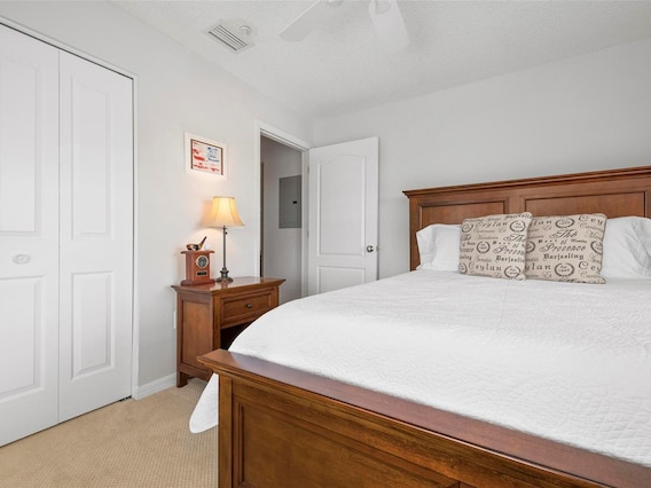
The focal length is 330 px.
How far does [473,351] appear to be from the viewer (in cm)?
86

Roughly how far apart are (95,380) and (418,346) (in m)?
1.99

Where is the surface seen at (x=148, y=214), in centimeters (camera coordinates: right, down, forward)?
(-120, -20, 217)

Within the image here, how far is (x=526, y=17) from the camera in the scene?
7.11 ft

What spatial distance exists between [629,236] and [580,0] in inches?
57.5

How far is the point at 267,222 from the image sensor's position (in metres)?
4.50

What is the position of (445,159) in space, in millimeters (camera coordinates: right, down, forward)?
(1137, -804, 3178)

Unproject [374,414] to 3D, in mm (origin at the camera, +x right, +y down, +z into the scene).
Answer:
(120, 423, 821)

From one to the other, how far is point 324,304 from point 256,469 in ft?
1.90

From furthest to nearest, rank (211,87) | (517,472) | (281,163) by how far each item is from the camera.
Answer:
(281,163) → (211,87) → (517,472)

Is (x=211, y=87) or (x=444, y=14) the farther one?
(x=211, y=87)

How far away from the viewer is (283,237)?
4.31m

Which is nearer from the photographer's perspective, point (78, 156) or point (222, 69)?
point (78, 156)

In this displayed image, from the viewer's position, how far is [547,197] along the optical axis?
8.48ft

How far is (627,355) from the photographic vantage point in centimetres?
75

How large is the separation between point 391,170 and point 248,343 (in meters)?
2.72

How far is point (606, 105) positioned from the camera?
256 cm

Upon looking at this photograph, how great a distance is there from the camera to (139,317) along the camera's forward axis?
83.7 inches

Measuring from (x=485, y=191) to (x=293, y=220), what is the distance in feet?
7.31

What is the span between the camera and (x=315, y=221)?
12.3 feet

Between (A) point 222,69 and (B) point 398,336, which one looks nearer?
(B) point 398,336

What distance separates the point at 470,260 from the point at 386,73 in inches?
69.7

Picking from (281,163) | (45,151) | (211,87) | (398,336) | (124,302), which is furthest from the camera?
(281,163)
